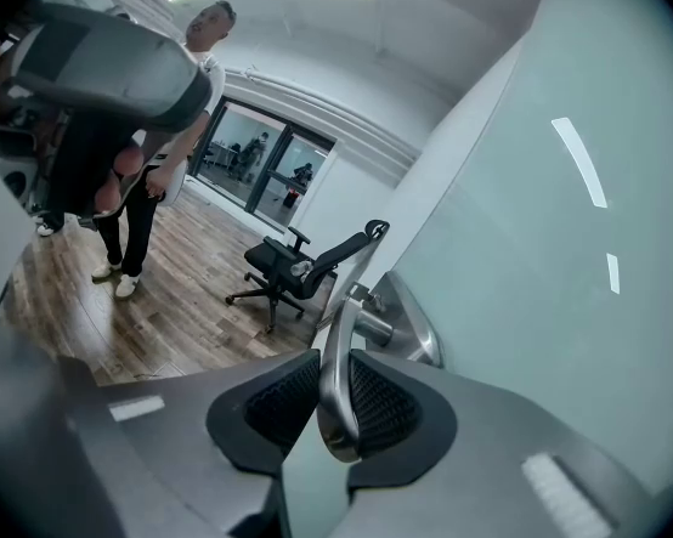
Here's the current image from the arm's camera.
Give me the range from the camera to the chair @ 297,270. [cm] Close to 129.8 cm.
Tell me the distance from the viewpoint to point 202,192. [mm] Somewhere near 2391 mm.
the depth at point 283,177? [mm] That's 2469 mm.
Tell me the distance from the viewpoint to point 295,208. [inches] 103.3 in.
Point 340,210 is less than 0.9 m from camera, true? no
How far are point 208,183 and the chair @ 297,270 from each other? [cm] Straight line: 271.5 cm.
